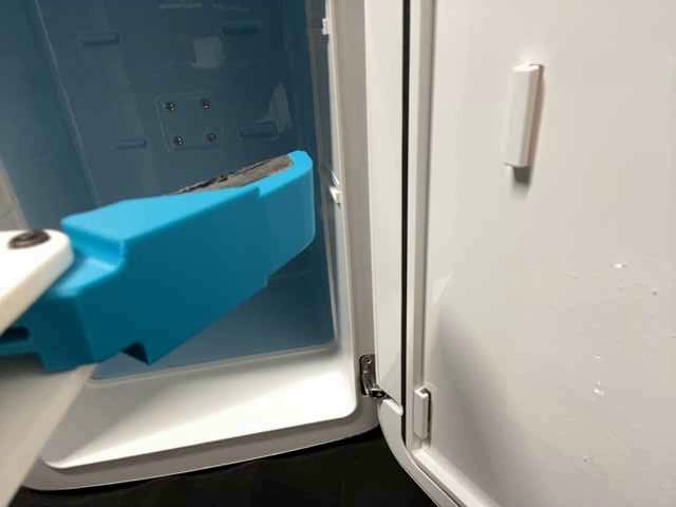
Question: Estimate the camera's range to the spot at 607,390.
Answer: Around 16.9 centimeters

Question: Estimate depth: the spot at 239,137.
Answer: Around 42.5 centimeters

Question: How much further from the camera does the spot at 145,36 appear to be than the spot at 474,408?
Answer: Around 14.3 centimeters

